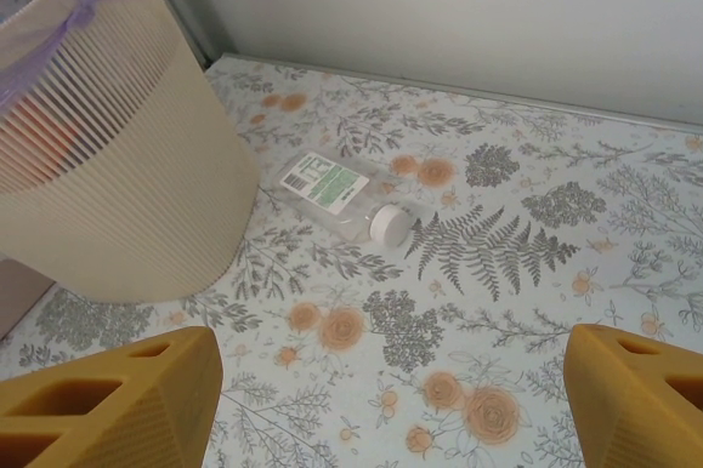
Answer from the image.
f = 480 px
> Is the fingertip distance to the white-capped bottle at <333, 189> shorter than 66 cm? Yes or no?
yes
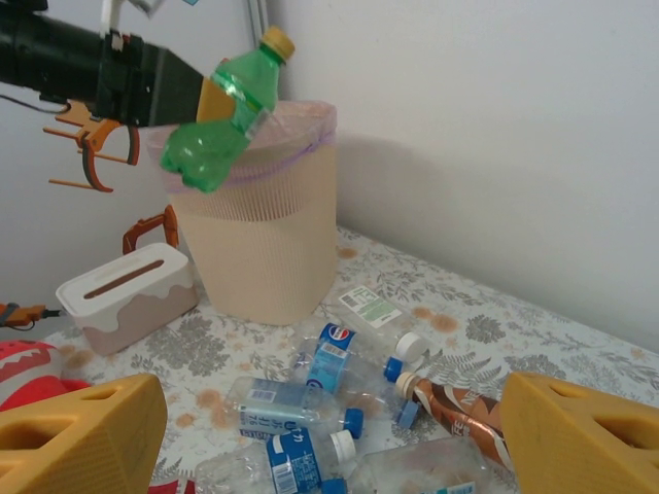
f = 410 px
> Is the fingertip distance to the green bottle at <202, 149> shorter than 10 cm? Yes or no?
no
